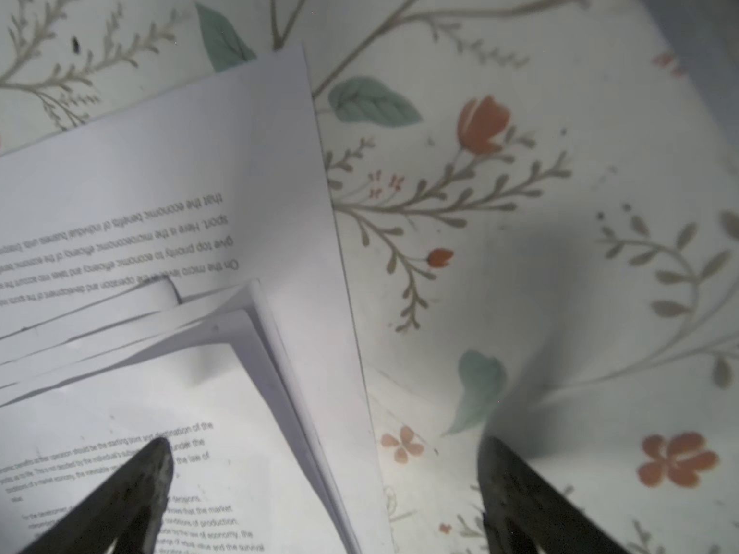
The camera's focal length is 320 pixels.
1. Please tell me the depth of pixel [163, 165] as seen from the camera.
92 millimetres
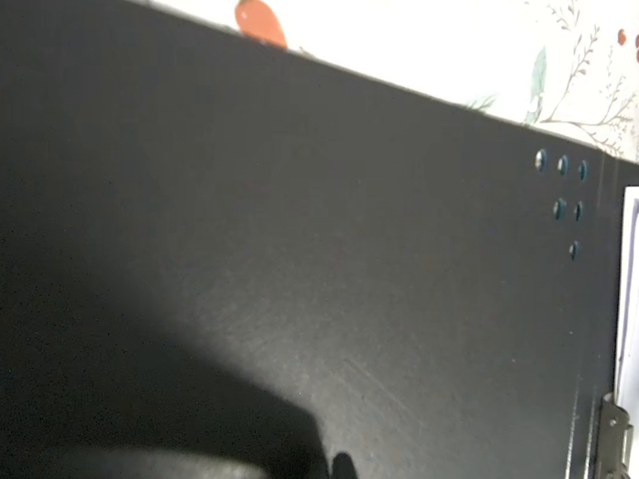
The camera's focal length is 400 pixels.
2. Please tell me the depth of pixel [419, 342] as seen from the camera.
112 millimetres
